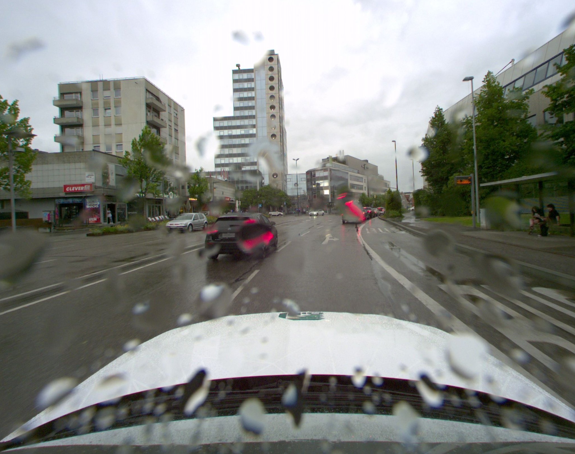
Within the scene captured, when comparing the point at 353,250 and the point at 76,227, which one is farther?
the point at 76,227

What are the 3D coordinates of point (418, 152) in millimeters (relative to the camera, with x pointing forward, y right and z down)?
(31978, 15915, -8885)

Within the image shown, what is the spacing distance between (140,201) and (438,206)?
35448mm

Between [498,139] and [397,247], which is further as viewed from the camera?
[498,139]

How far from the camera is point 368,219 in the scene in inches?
1186

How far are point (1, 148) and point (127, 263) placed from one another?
1442 centimetres

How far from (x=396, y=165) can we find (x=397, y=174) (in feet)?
5.04

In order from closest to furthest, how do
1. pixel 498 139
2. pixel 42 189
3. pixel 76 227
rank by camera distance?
pixel 498 139
pixel 76 227
pixel 42 189

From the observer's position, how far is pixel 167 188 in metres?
48.0

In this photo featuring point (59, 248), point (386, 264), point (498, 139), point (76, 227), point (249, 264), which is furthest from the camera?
point (76, 227)

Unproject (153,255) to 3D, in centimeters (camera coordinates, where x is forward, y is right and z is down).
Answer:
(945, -446, 93)

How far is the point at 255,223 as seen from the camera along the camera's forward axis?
7798 millimetres

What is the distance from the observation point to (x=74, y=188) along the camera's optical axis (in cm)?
2881

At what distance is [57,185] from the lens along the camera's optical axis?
1153 inches

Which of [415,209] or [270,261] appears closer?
[270,261]

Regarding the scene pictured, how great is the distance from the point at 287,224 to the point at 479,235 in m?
15.6

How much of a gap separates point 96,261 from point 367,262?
26.8ft

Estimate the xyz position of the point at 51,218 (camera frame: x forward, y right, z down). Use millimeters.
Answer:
(24480, -20316, -767)

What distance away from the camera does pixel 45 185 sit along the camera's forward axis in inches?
1156

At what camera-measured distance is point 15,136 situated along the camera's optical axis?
15876 millimetres

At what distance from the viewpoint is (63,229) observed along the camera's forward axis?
24.9 meters

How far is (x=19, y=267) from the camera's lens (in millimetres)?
8319

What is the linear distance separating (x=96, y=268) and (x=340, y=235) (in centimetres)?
1044
